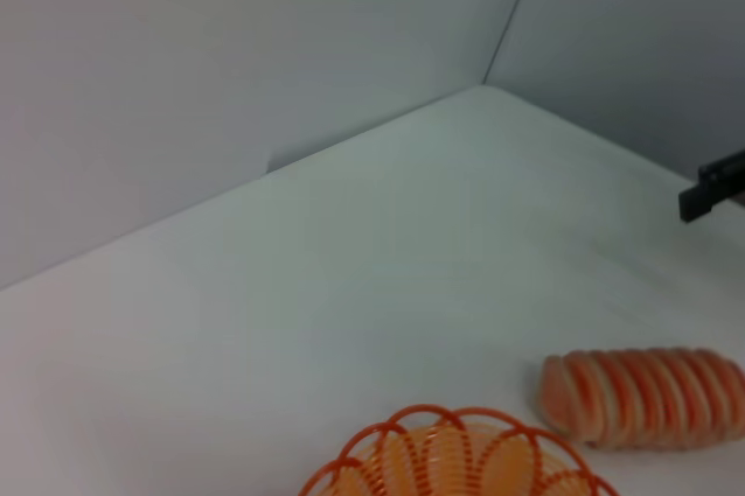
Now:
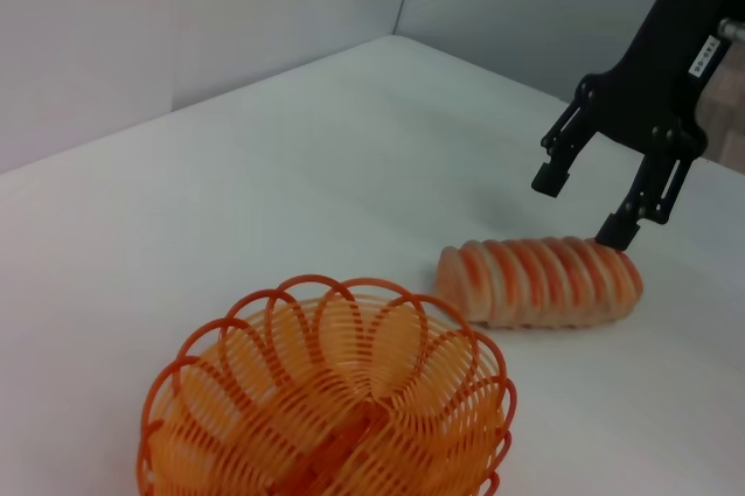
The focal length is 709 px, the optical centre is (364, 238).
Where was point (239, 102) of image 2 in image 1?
[334, 166]
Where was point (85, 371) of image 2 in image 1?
[193, 489]
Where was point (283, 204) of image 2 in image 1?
[380, 289]
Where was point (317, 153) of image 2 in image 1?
[411, 226]
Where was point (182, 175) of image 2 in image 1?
[281, 253]
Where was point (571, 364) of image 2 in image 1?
[683, 493]
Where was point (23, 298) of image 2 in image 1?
[132, 399]
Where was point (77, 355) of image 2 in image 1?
[184, 469]
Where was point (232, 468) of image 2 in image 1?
out of view
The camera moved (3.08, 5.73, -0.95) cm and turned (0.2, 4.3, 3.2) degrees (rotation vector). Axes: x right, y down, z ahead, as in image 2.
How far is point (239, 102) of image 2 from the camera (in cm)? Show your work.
Same point in image 1: (334, 166)
Lens distortion: small
Corrected for the turn = (334, 166) rotated by (-0.2, -4.3, -3.2) degrees = (277, 171)
Disparity in y = 171 - 102 = 69 px
Pixels from centre = 171 - 238 = -67 px
Depth = (focal length * move down - pixels from centre * move ahead) / disparity = (709 * 5.73 - (-67) * (-0.95)) / 69 = (4062.57 - 63.65) / 69 = 3998.92 / 69 = 58.0 cm
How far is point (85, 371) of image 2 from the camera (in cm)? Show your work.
Same point in image 1: (193, 489)
Lens distortion: small
Corrected for the turn = (193, 489) rotated by (-0.2, -4.3, -3.2) degrees = (150, 508)
Disparity in y = 508 - 371 = 137 px
Pixels from centre = 508 - 238 = 270 px
Depth = (focal length * move down - pixels from centre * move ahead) / disparity = (709 * 5.73 - 270 * (-0.95)) / 137 = (4062.57 - (-256.5)) / 137 = 4319.07 / 137 = 31.5 cm
